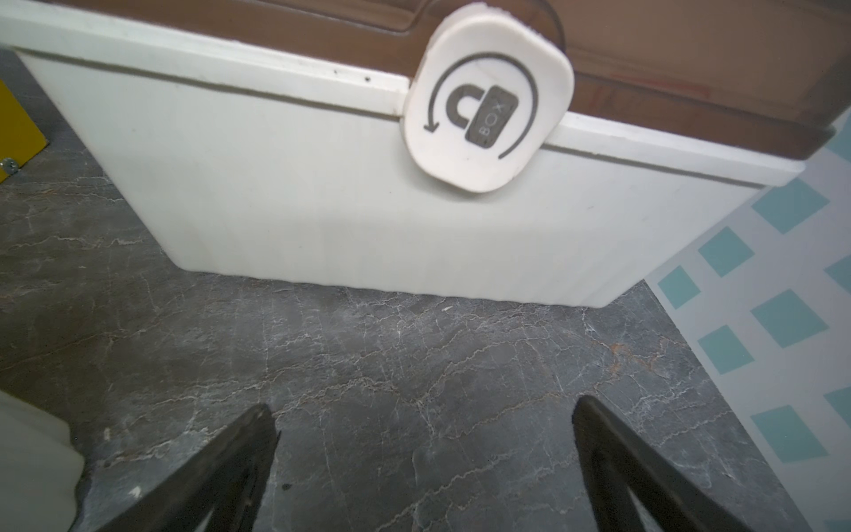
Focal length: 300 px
Operator: To center the gripper on the rounded latch, go left or right? Answer in a sentence.
Robot: From the hand's current position, the rounded latch is to the right.
Operator: If the jaws kept going straight ahead, would they pass within 48 mm of the storage box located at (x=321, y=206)?
Robot: No
Operator: In the image, to point at the rounded latch, up or down for the end effector? Answer in a sentence.
Robot: To point straight at the rounded latch, the robot's hand shifts in its camera picture up.
Operator: Tell me whether the jaws would still fall short of the rounded latch once pushed 20 mm along their axis.
Robot: Yes
